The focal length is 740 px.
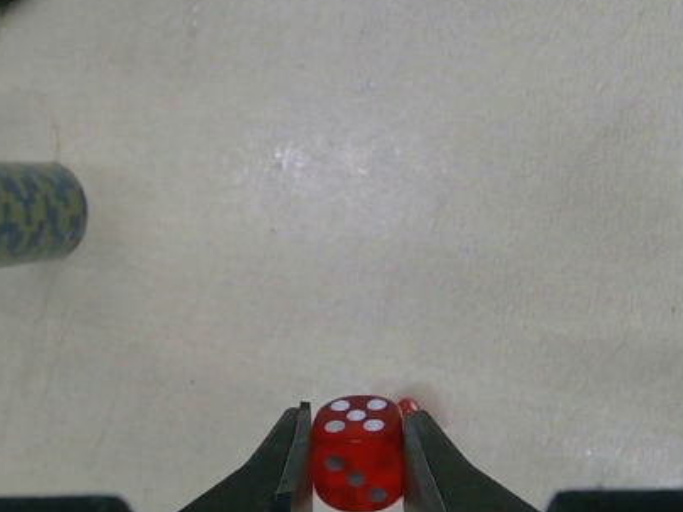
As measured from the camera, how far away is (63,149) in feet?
0.97

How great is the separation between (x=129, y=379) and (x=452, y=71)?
171 millimetres

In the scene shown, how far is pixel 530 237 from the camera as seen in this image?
0.764ft

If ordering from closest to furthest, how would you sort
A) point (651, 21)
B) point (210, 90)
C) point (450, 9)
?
point (651, 21) → point (450, 9) → point (210, 90)

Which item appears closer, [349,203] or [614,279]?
[614,279]

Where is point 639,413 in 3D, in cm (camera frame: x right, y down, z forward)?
(9.3, 4.9, 22.6)

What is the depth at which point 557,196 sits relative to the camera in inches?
9.00

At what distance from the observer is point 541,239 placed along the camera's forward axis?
0.23 metres

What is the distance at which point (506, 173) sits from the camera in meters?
0.23

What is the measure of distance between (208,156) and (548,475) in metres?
0.16

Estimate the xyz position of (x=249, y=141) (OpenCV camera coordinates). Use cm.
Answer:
(-3.3, -4.1, 26.5)

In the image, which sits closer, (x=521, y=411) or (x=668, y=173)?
(x=668, y=173)

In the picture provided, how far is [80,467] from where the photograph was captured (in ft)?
1.01

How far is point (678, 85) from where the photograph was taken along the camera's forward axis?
21.3 centimetres

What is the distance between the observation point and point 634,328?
0.22 meters

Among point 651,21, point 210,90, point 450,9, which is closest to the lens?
point 651,21

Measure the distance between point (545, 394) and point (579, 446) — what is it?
0.064 feet

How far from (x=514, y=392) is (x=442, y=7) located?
128mm

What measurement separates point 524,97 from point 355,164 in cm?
6.1

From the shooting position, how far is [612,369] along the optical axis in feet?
0.75

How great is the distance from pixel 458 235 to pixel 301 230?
2.22 inches

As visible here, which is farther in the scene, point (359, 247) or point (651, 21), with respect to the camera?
point (359, 247)

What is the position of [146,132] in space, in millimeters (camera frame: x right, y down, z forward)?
(-74, -47, 280)
